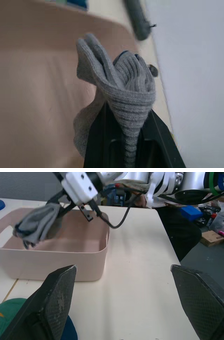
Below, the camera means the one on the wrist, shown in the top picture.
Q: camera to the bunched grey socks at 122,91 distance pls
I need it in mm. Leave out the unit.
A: 58
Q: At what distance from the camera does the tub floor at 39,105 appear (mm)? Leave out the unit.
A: 172
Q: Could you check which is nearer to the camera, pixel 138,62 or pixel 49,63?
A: pixel 138,62
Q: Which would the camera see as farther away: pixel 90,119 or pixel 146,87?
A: pixel 90,119
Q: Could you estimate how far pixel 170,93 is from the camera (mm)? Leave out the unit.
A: 562
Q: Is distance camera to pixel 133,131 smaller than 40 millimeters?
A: No
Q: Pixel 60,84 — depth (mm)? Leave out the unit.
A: 200
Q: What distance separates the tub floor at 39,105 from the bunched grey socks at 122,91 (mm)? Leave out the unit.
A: 151
